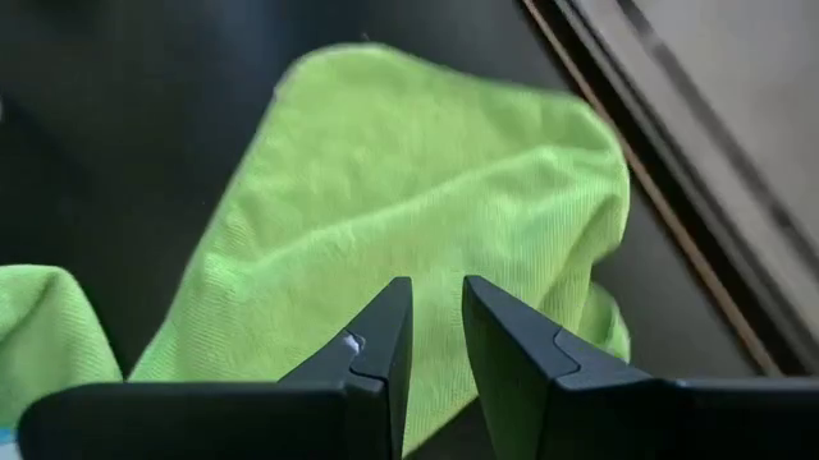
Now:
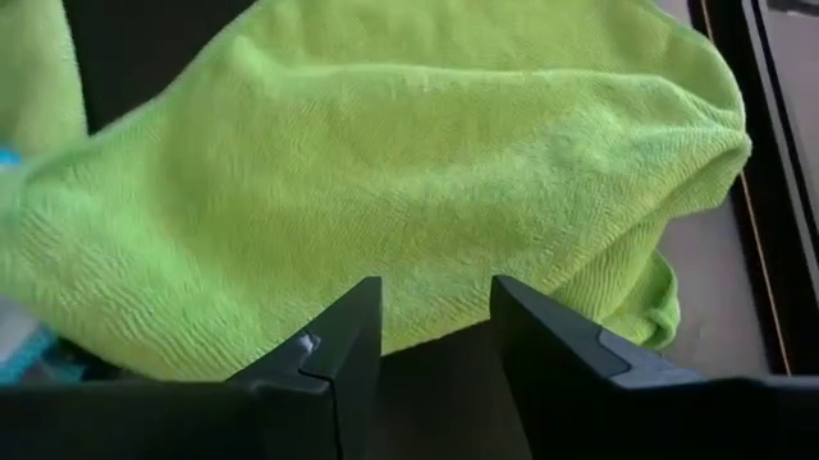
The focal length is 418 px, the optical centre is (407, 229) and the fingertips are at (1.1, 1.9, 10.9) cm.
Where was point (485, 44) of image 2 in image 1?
[394, 178]
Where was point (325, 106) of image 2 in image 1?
[283, 288]
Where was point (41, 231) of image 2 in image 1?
out of view
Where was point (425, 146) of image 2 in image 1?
[370, 288]
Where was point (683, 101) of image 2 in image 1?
[562, 166]
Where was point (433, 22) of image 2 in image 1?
[347, 175]
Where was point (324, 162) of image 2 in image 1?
[296, 333]
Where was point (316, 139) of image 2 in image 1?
[285, 317]
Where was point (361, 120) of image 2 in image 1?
[314, 287]
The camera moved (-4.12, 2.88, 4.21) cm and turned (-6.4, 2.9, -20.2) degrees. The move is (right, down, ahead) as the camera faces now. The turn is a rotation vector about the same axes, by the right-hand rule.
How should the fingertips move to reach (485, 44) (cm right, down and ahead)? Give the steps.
Match in image 1: (394, 178)
Lens distortion: small
Without the rotation = (394, 178) rotated by (6.4, -2.9, 20.2) degrees = (400, 125)
Shift in x = 400 - 485 = -85 px
Pixels from centre = 400 - 407 = -7 px
Depth = (focal length * move right - pixels from centre * move ahead) / shift = (418 * (-4.12) - (-7) * 4.21) / (-85) = (-1722.16 - (-29.47)) / (-85) = -1692.69 / (-85) = 19.9 cm
Right of the camera = (x - centre x) * depth / focal length = (485 - 407) * 19.9 / 418 = 3.7 cm
Down from the camera = (y - centre y) * depth / focal length = (44 - 229) * 19.9 / 418 = -8.8 cm
From the fingertips = (right, down, depth) - fingertips = (3.7, -8.8, 19.9) - (1.1, 1.9, 10.9) = (2.6, -10.7, 9.0) cm
Between the fingers? no
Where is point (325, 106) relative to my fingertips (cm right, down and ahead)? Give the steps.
Match in image 1: (283, 288)
Lens distortion: small
Without the rotation = (283, 288) rotated by (6.4, -2.9, 20.2) degrees = (256, 192)
Shift in y = 192 - 106 = 86 px
Pixels from centre = 192 - 229 = -37 px
Depth = (focal length * move down - pixels from centre * move ahead) / shift = (418 * 2.88 - (-37) * 4.21) / 86 = (1203.84 - (-155.77)) / 86 = 1359.61 / 86 = 15.8 cm
Right of the camera = (x - centre x) * depth / focal length = (325 - 407) * 15.8 / 418 = -3.1 cm
Down from the camera = (y - centre y) * depth / focal length = (106 - 229) * 15.8 / 418 = -4.6 cm
From the fingertips = (right, down, depth) - fingertips = (-3.1, -4.6, 15.8) - (1.1, 1.9, 10.9) = (-4.2, -6.5, 4.9) cm
Between the fingers? no
